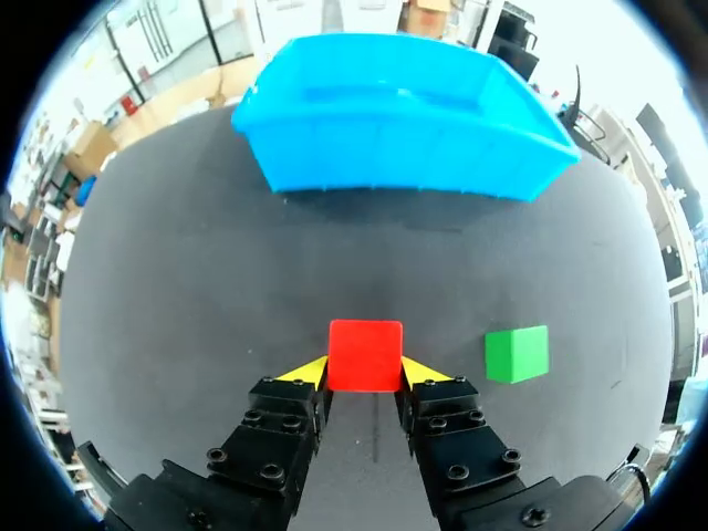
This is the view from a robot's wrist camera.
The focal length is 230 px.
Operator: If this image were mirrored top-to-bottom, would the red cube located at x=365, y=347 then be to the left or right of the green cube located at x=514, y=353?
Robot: Left
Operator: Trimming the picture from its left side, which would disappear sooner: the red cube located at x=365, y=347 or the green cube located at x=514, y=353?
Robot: The red cube
